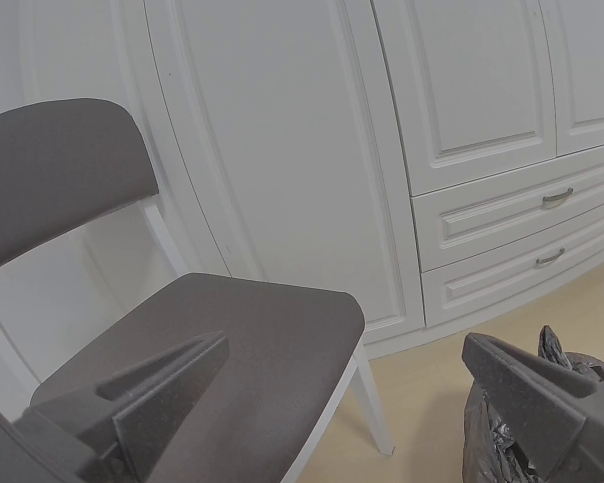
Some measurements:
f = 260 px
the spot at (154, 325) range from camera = 34.5 cm
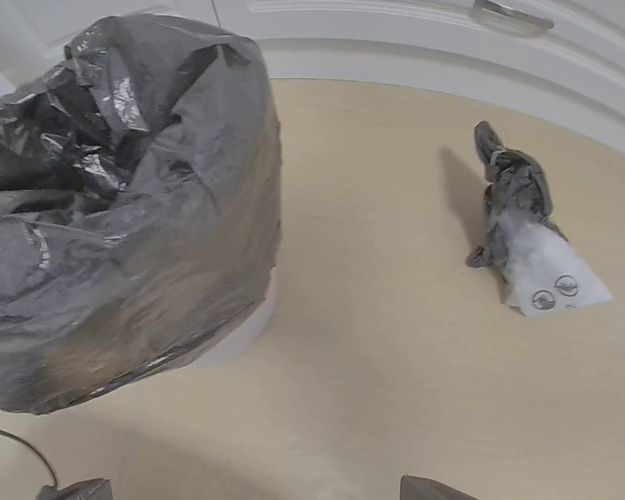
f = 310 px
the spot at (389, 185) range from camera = 41.7 cm
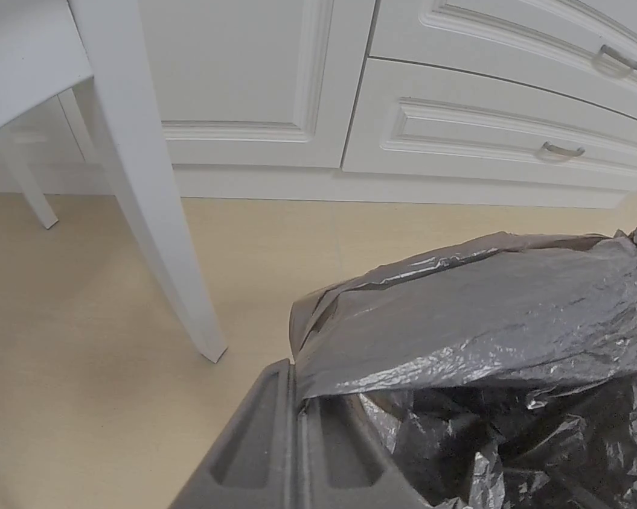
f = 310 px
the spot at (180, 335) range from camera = 37.7 cm
